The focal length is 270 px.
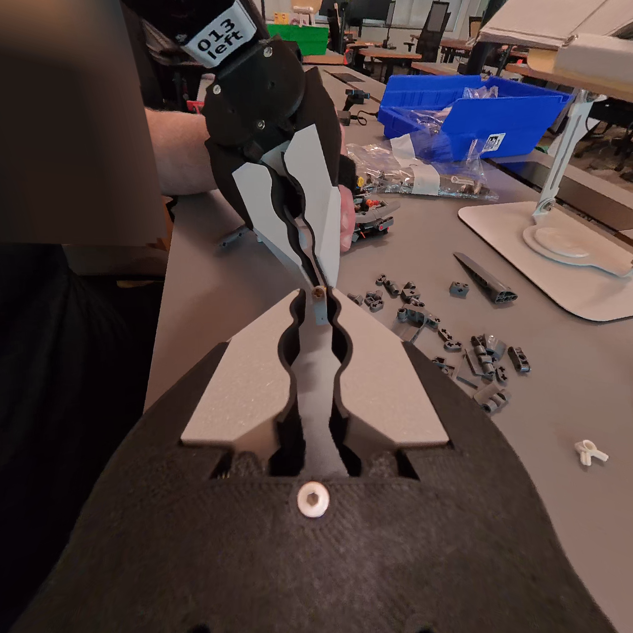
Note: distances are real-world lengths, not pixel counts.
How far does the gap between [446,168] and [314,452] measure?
473 mm

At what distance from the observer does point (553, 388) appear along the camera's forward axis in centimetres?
20.9

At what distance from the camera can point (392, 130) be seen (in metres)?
0.575

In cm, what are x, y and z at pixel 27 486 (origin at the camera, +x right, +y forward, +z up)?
(-19.2, 17.7, -11.3)

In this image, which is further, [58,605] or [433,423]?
[433,423]

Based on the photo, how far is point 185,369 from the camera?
20.6cm

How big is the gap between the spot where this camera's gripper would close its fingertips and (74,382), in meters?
0.216

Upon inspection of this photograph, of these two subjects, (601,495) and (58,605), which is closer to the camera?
(58,605)

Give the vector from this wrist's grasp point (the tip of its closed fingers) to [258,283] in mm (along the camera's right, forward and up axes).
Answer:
(-60, 121, 20)

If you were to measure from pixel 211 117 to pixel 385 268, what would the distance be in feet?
0.679

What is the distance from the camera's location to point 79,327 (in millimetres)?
232

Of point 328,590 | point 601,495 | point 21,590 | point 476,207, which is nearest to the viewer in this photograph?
point 328,590

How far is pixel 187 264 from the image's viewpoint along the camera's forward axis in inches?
11.28

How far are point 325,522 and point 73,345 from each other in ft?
0.884

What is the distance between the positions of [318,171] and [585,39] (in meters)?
0.305

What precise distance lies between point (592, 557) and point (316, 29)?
2051mm

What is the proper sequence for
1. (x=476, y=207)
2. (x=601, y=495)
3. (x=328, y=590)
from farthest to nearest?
(x=476, y=207) → (x=601, y=495) → (x=328, y=590)

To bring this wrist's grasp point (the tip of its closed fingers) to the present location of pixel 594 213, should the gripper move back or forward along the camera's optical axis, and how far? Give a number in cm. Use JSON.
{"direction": "forward", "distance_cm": 25.8}

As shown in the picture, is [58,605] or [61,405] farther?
[61,405]

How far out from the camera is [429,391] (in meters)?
0.076

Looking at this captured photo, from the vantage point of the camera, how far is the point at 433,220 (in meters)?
0.375

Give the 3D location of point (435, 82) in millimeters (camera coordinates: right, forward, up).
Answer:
(264, 589, 520)

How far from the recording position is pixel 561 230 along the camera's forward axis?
0.346m

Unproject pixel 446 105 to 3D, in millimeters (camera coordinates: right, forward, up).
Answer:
(307, 629, 501)

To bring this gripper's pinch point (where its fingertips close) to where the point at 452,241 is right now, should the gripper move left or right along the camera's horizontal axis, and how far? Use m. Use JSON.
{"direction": "right", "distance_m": 0.174}

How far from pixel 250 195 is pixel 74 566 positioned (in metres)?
0.182

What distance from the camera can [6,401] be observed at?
173 millimetres
